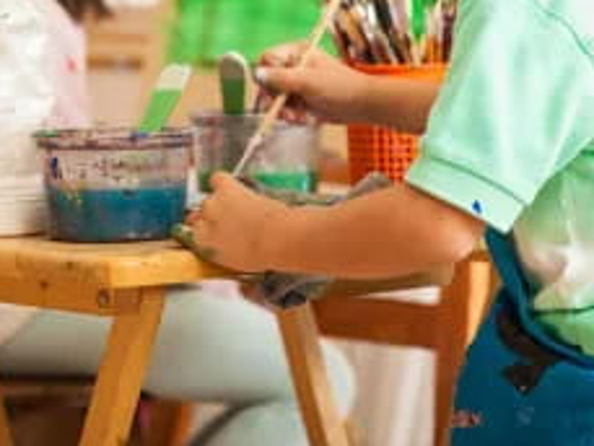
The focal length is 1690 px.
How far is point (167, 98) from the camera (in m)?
1.378
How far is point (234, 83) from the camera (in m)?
1.476
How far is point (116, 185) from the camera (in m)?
1.287
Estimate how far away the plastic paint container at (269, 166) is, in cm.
146.4
